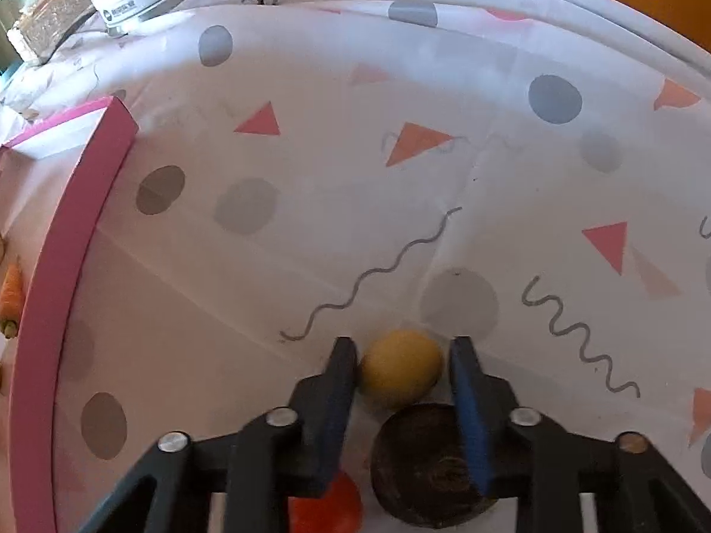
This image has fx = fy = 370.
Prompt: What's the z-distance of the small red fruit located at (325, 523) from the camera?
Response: 83 mm

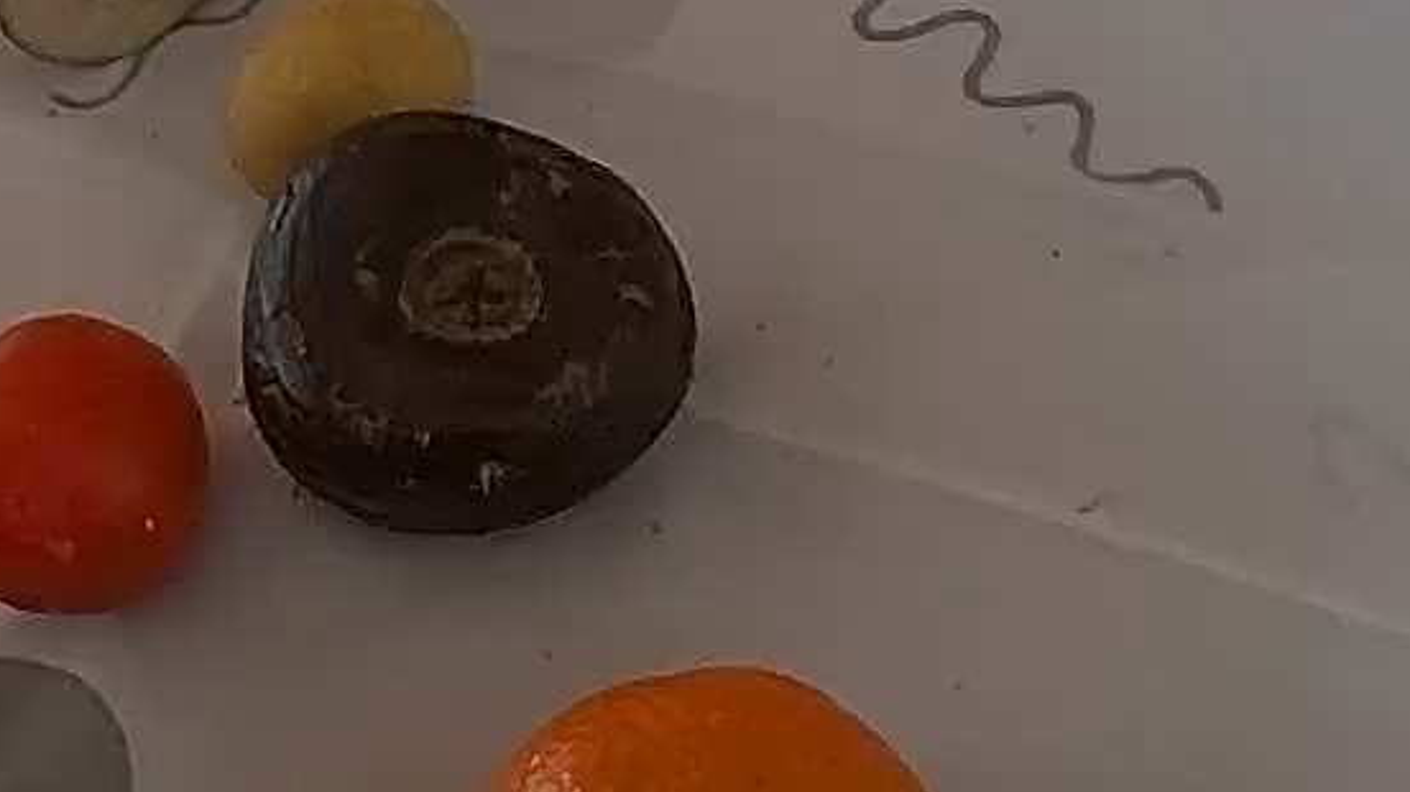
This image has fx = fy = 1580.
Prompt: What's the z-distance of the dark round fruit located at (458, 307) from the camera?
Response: 143 mm

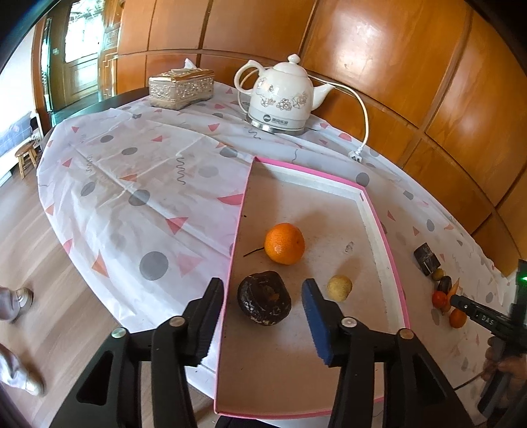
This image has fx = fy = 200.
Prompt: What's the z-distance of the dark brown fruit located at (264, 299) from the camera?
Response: 147 mm

